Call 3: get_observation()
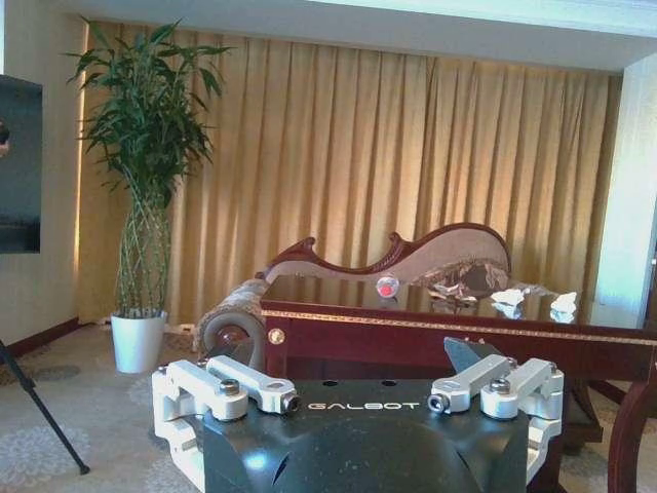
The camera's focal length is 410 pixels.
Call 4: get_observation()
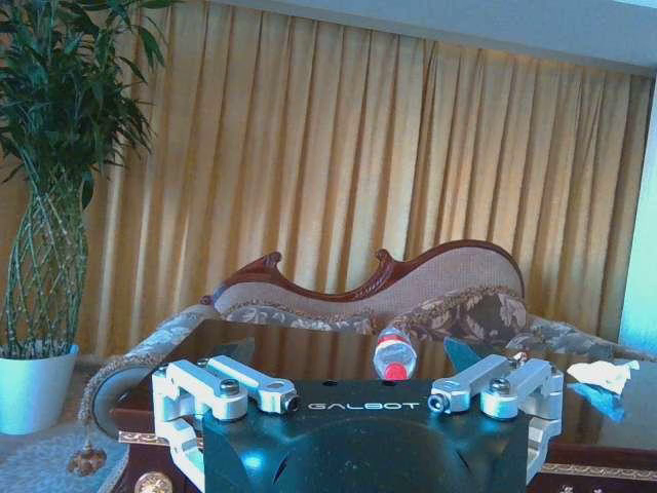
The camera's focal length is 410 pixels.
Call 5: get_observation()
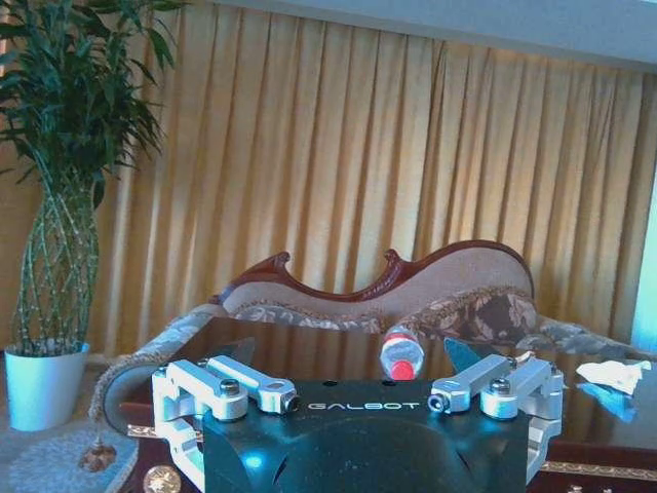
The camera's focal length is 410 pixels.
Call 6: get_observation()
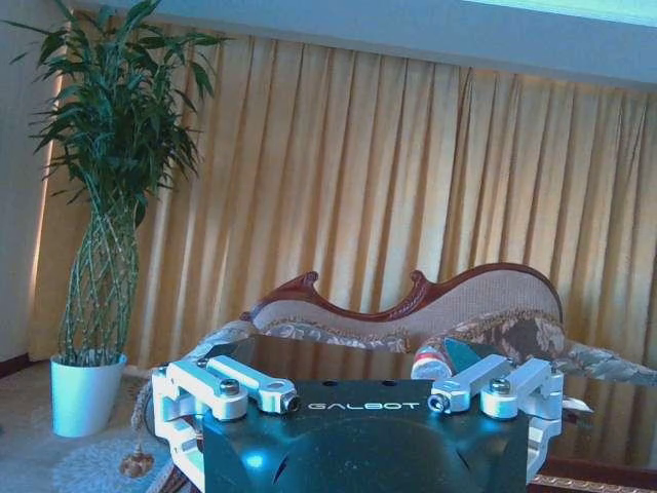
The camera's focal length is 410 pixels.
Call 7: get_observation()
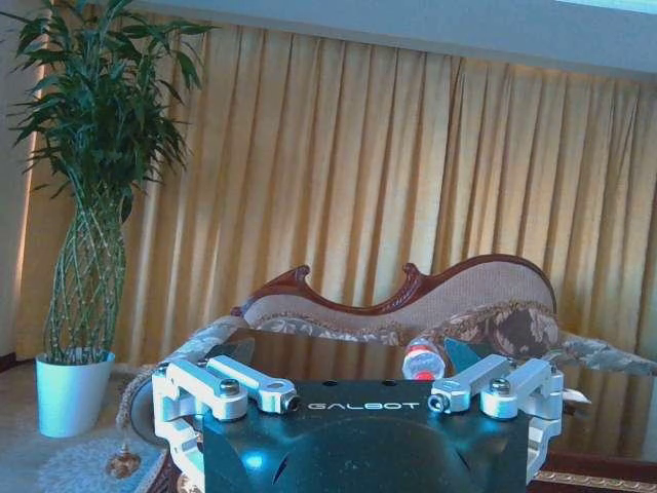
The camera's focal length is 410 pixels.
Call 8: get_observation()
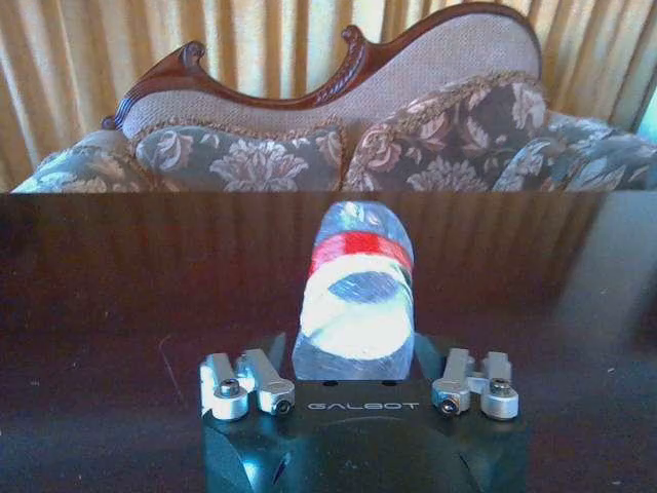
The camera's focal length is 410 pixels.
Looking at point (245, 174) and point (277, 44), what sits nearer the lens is point (245, 174).
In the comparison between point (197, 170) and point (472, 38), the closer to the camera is point (197, 170).
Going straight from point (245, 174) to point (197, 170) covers fifteen centimetres.
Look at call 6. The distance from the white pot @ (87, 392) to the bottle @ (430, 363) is one hundred eighty-three centimetres.
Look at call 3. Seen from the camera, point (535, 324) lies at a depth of one hundred eleven centimetres.
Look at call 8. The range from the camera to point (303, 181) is one hundred thirty-seven centimetres.
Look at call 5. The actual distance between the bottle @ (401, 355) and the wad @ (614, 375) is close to forty-two centimetres.
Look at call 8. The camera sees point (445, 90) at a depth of one hundred forty-one centimetres.
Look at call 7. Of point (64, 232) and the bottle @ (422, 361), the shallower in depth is the bottle @ (422, 361).
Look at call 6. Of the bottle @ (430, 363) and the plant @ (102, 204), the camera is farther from the plant.
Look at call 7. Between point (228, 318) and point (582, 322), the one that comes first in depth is point (228, 318).
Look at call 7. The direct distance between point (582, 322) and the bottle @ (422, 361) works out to two hundred sixty centimetres.
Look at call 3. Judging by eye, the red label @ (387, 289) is one hundred twenty-six centimetres from the camera.
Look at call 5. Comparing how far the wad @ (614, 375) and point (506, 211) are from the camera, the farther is point (506, 211).
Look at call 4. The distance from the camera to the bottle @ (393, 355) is sixty-seven centimetres.
